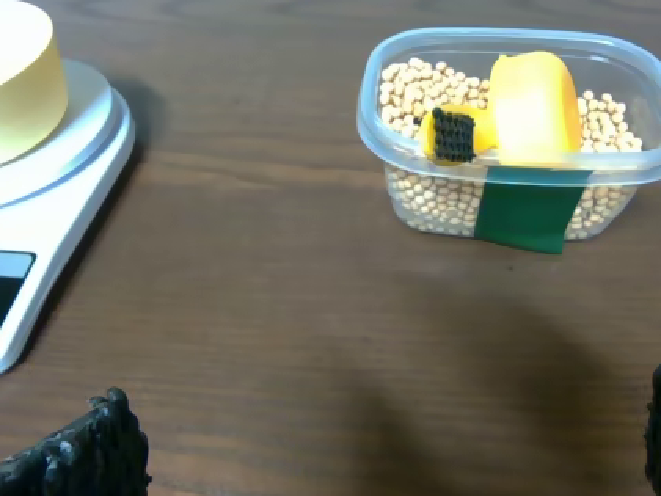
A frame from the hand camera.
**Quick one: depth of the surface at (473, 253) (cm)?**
27.4 cm

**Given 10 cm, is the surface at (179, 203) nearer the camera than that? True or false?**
false

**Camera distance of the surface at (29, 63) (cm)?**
27.0 cm

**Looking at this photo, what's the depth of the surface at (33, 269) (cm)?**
26.4 cm

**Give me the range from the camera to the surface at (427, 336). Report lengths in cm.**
24.3 cm

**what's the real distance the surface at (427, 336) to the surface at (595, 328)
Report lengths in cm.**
8.3 cm

